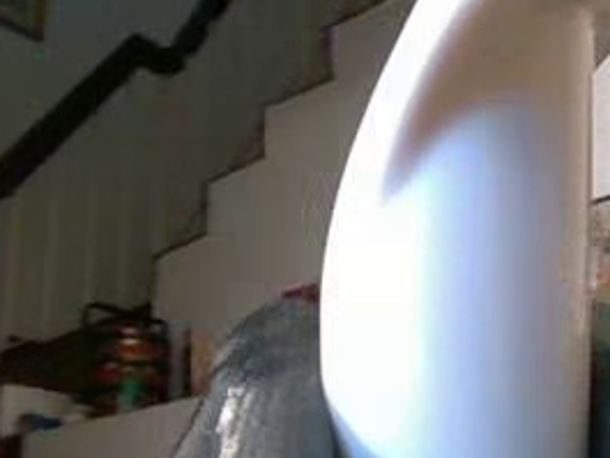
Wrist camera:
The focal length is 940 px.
Please tell me the depth of the point at (420, 438) as seen from the camera. Measure in inches. Digits only.
2.6
the camera and the point at (493, 408) more than 1 in apart? (Y/N)
Y
The point at (519, 157) to the point at (569, 187), how far, in inches? Digits only.
0.2
